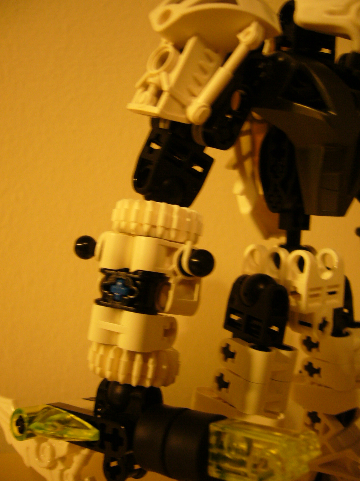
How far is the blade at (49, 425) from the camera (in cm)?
12.3
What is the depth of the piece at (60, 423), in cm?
12.3
